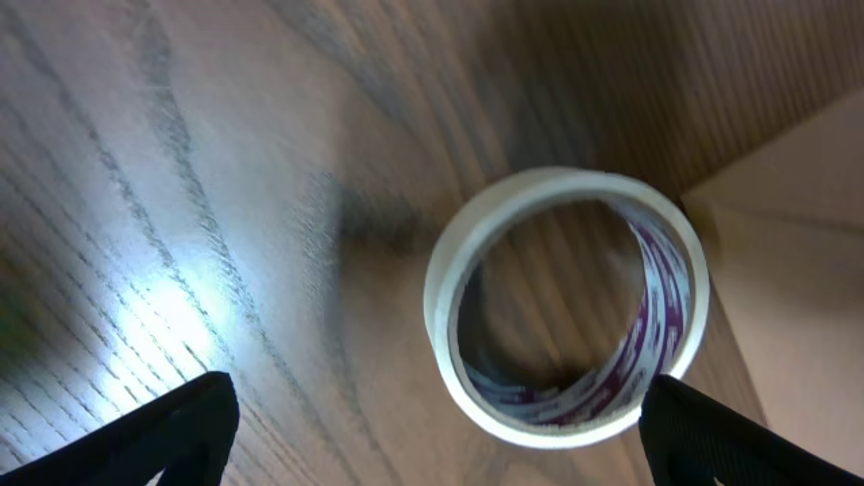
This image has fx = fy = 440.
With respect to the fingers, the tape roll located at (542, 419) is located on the right.
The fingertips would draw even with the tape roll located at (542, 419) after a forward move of 3.5 centimetres.
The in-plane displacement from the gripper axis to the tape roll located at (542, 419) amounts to 3.7 centimetres right and 4.5 centimetres down.
